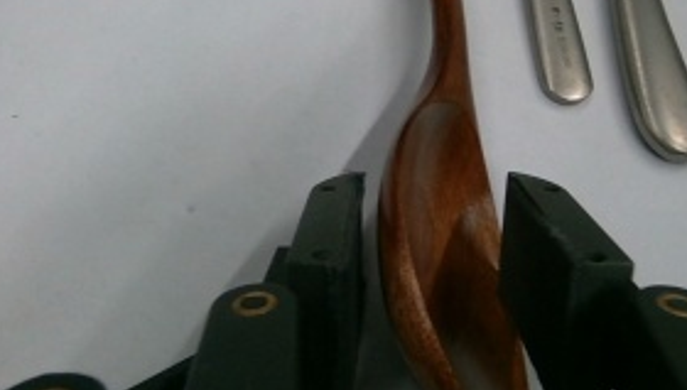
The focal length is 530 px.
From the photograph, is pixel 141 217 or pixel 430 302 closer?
pixel 430 302

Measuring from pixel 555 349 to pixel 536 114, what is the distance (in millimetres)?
74

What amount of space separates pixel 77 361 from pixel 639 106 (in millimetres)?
136

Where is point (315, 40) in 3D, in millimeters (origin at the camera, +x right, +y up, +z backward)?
(-7, 39, -135)

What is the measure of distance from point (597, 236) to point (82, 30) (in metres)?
0.125

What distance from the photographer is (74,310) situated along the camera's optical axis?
11.0 cm

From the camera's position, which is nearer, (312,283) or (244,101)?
(312,283)

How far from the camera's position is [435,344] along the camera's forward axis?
0.077 m

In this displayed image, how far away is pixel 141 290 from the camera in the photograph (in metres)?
0.111

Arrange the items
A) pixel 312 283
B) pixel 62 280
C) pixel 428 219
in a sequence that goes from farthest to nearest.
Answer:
pixel 62 280 > pixel 428 219 > pixel 312 283

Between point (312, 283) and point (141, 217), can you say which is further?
point (141, 217)

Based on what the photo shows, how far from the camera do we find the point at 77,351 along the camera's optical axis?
107 mm

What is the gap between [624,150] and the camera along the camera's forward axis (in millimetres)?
125

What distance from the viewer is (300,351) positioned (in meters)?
0.063

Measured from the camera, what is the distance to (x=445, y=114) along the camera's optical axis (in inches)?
4.11

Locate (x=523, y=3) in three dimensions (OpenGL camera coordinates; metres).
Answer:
(0.050, 0.053, -0.142)

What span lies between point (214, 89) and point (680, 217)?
0.375ft

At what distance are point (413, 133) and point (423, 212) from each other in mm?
16

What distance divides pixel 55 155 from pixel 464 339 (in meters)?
0.096

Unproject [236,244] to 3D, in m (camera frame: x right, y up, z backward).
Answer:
(-0.022, -0.010, -0.115)

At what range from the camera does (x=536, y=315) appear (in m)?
0.076

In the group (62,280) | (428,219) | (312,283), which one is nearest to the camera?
(312,283)

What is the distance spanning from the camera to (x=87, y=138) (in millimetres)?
123
